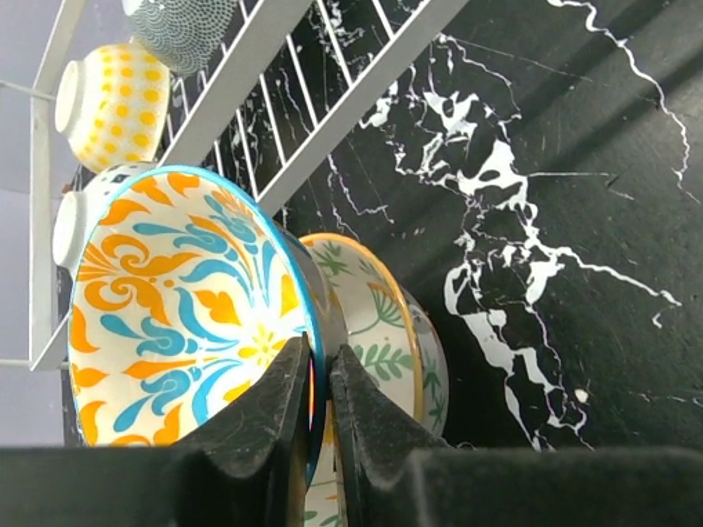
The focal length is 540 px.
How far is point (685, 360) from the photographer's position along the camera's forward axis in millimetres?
165

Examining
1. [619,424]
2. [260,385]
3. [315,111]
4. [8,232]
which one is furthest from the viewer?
[8,232]

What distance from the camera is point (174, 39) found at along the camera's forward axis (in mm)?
328

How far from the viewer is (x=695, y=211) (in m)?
0.170

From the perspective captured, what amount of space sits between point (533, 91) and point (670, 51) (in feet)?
0.159

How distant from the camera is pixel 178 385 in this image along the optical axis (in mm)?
202

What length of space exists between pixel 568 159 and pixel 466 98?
60mm

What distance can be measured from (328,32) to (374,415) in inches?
11.47

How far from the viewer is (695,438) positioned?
0.160 m

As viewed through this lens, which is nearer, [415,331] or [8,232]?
[415,331]

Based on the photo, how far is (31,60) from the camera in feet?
2.030

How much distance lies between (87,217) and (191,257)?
15.9 cm

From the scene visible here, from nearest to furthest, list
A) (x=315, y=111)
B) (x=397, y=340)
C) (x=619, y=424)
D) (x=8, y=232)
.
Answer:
1. (x=619, y=424)
2. (x=397, y=340)
3. (x=315, y=111)
4. (x=8, y=232)

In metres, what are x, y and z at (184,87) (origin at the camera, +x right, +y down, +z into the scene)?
(-0.120, -0.126, 0.387)

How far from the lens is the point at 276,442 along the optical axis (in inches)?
3.09

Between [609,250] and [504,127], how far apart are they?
0.227 feet

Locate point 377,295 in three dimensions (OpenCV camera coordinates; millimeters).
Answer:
(10, 13, 213)

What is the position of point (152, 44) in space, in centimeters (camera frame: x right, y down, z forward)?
(-12.5, -13.7, 33.8)

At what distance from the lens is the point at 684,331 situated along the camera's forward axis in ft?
0.547

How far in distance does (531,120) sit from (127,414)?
191 mm

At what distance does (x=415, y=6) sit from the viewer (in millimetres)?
277

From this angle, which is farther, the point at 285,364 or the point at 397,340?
the point at 397,340

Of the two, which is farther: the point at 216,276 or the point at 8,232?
the point at 8,232
